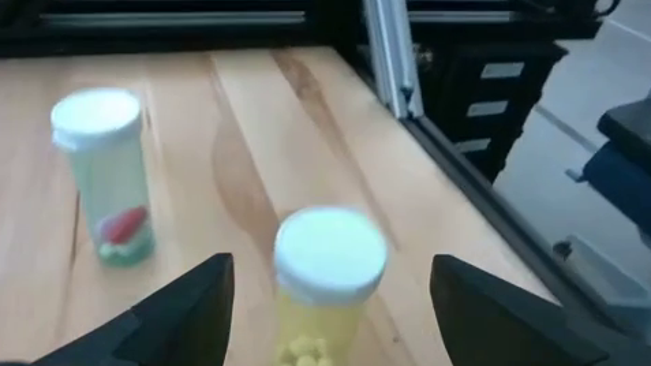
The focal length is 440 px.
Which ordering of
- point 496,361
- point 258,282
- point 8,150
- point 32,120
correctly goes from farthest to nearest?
point 32,120 → point 8,150 → point 258,282 → point 496,361

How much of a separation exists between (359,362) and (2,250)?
0.138m

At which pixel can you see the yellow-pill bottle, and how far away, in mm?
(325, 303), 99 mm

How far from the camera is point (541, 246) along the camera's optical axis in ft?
0.664

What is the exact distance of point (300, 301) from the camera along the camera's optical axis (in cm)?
10.0

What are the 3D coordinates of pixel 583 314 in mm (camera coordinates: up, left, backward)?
(-51, -100, -177)

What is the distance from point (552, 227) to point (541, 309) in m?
1.579

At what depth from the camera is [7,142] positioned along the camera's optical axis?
0.204m

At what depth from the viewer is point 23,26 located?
0.263m

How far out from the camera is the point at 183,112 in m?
0.248

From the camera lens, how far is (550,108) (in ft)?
7.206

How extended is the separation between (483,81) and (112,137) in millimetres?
363

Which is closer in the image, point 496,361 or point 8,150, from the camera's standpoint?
point 496,361

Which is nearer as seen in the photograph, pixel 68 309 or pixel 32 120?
pixel 68 309

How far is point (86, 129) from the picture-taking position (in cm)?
12.4

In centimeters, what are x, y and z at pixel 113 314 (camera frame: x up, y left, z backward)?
(-4.5, 7.2, -14.4)

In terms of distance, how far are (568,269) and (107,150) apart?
0.186 metres

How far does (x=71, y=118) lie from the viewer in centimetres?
12.6
